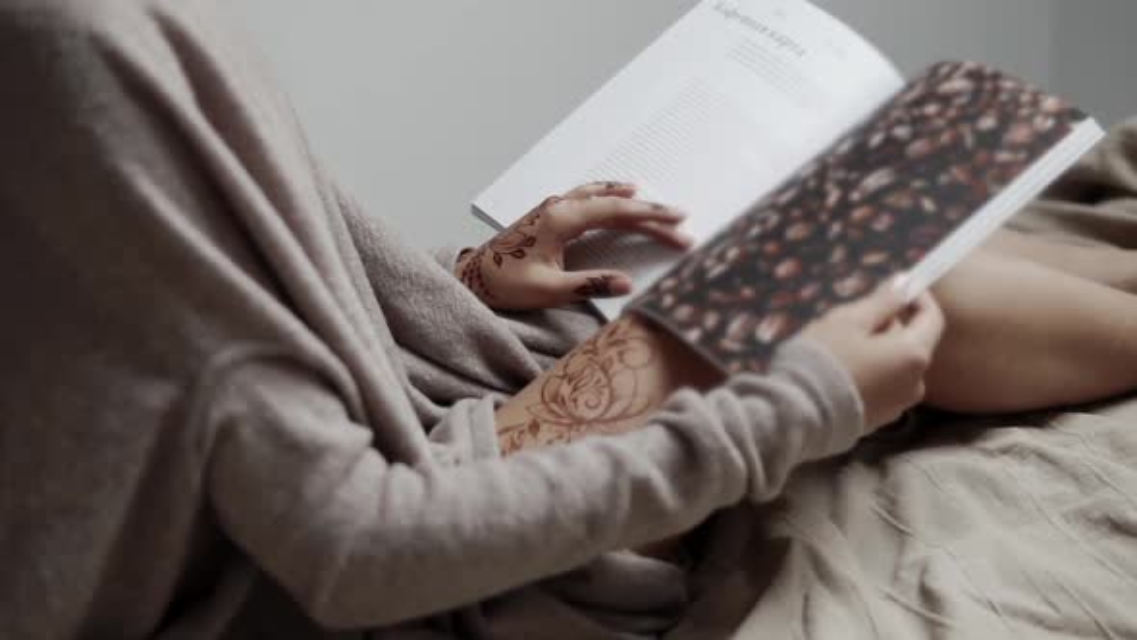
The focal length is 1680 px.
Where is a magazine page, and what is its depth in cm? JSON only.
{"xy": [872, 211], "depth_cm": 88.1}
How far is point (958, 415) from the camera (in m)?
1.035
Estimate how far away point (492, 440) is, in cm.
91.2
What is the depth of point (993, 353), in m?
0.972
